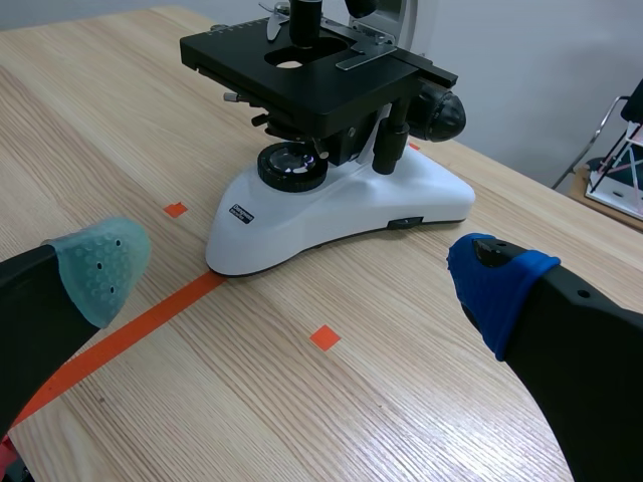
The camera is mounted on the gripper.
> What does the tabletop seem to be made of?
Wood or wood laminate
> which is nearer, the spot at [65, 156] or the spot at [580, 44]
the spot at [65, 156]
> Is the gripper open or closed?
It is open
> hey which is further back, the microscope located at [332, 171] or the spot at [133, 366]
the microscope located at [332, 171]
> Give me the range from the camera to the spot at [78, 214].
40.0 centimeters
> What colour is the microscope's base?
White
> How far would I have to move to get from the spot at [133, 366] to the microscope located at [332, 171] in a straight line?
23.9 centimeters
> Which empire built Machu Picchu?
Machu Picchu was built by the Inca Empire.
